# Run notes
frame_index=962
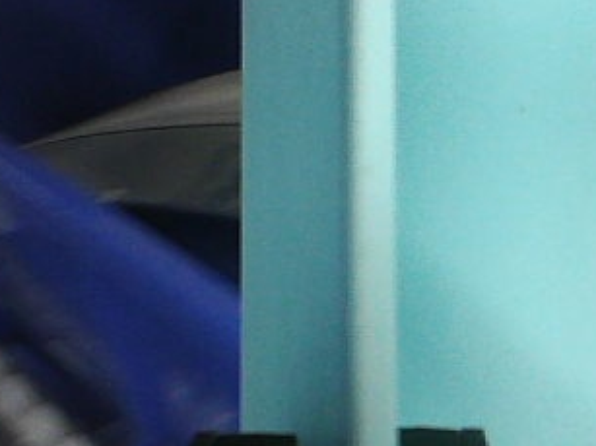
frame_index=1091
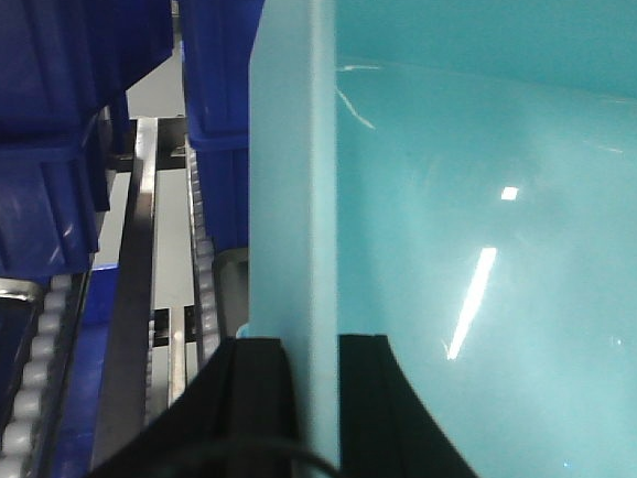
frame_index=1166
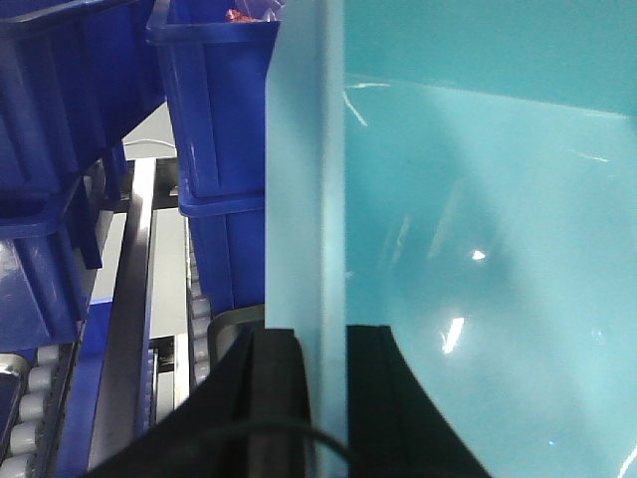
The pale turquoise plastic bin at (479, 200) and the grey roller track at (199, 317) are 469 millimetres apart.
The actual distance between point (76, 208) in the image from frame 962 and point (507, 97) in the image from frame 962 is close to 244 millimetres.
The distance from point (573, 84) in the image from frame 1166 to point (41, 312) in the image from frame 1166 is 520 millimetres.
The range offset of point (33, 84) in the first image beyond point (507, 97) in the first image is 487 millimetres.
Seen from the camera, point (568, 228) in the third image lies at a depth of 233 millimetres.
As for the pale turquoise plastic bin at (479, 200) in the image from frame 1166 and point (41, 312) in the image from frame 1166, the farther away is point (41, 312) in the image from frame 1166.
